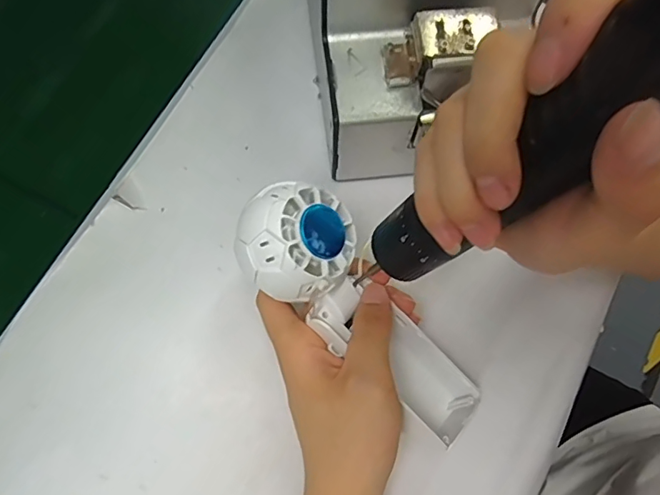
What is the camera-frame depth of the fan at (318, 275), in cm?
27.9
